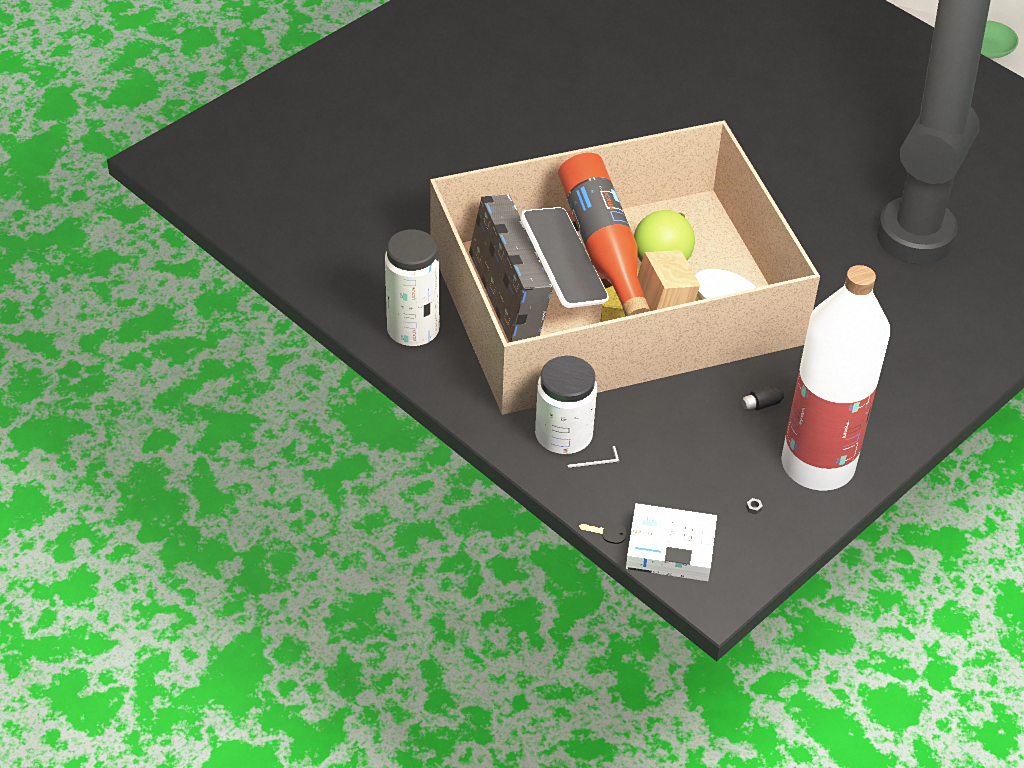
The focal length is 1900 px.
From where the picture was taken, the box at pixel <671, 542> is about 2.1 m away.
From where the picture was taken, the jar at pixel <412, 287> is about 2.3 m away.
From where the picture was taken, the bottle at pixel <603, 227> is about 2.3 m away.
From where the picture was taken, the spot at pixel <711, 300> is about 2.3 m away.
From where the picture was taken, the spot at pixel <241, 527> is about 3.3 m away.
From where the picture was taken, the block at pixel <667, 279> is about 2.3 m away.
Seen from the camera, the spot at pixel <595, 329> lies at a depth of 2.2 m.
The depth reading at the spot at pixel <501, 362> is 2.2 m.
